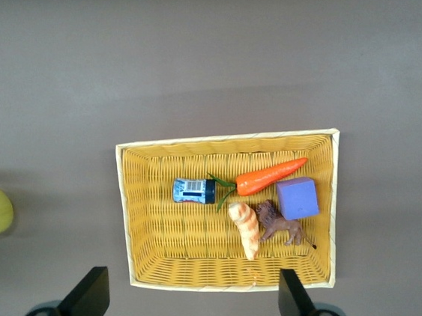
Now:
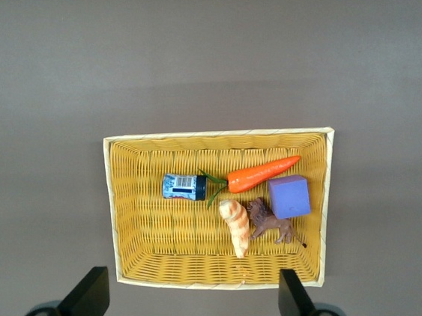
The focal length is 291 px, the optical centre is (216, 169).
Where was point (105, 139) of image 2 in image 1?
[117, 146]
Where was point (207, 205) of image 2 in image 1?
[216, 208]
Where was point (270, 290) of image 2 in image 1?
hidden
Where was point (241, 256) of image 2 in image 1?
[252, 258]
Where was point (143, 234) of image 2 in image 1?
[155, 238]
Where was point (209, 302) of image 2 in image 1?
[221, 305]
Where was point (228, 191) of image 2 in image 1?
[237, 194]
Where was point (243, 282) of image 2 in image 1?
[254, 284]
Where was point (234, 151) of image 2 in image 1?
[242, 155]
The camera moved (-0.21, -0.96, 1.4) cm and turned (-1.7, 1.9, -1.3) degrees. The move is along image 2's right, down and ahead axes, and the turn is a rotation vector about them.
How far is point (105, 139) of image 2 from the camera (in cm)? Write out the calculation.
Match in image 1: (117, 146)
Lens distortion: small
Corrected for the turn = (117, 146) rotated by (1.7, -1.9, 1.3) degrees = (106, 135)
Parallax in y = 135 - 139 = -4 px, too small to triangulate
Depth ≈ 49.4 cm
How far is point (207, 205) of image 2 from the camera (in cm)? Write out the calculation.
Match in image 1: (216, 208)
Lens distortion: small
Corrected for the turn = (216, 208) rotated by (1.7, -1.9, 1.3) degrees = (206, 199)
Parallax in y = 199 - 205 = -6 px, too small to triangulate
Depth ≈ 57.0 cm
